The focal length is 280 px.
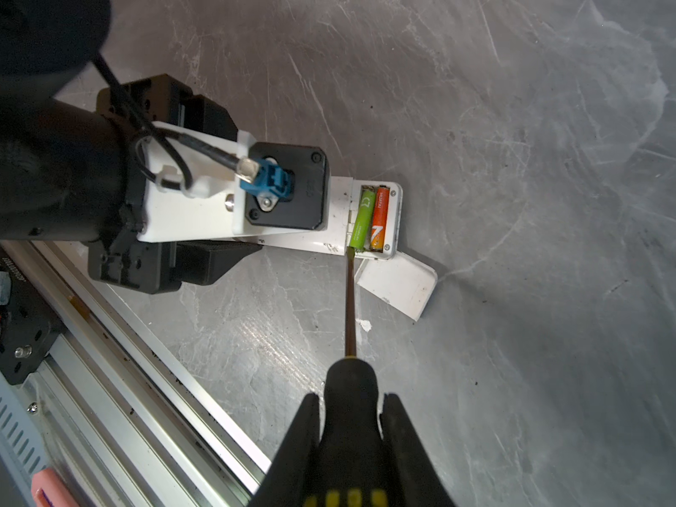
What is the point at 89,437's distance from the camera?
0.28 metres

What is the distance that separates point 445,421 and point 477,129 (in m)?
0.20

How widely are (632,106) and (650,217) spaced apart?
7.8 cm

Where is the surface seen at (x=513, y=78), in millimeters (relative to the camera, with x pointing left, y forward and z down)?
(-141, 218, -131)

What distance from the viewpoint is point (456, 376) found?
198 mm

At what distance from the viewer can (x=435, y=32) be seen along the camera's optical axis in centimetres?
24.1

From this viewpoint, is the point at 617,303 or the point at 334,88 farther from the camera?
the point at 334,88

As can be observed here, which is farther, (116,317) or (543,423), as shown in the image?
(116,317)

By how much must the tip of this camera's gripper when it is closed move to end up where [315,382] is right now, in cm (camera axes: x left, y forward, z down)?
(2.1, 12.9, 4.6)

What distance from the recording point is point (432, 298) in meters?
0.21

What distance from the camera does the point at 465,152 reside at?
219 mm

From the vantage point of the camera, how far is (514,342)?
7.54 inches

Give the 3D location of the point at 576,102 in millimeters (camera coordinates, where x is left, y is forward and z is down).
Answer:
(-179, 202, -106)

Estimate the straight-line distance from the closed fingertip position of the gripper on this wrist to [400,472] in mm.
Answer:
34

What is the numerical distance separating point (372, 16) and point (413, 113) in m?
0.11

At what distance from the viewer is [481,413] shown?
0.19m

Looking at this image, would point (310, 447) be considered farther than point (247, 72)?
No

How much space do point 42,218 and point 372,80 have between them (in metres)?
0.24

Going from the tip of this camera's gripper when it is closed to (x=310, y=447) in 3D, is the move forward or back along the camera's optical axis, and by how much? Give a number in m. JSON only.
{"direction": "back", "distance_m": 0.022}

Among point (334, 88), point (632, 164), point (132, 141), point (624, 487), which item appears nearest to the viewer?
point (132, 141)

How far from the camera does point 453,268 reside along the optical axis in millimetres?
209

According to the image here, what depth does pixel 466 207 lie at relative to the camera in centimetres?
21.3

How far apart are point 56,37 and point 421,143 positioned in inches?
8.48

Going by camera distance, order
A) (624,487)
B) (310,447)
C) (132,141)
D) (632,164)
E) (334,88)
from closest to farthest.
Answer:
1. (310,447)
2. (132,141)
3. (624,487)
4. (632,164)
5. (334,88)

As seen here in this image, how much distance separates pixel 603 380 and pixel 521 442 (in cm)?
6.4

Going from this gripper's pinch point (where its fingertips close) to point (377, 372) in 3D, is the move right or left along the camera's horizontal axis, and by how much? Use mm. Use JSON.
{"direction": "right", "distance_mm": 26}

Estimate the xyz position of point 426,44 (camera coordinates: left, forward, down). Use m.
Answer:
(-0.078, 0.242, -0.172)
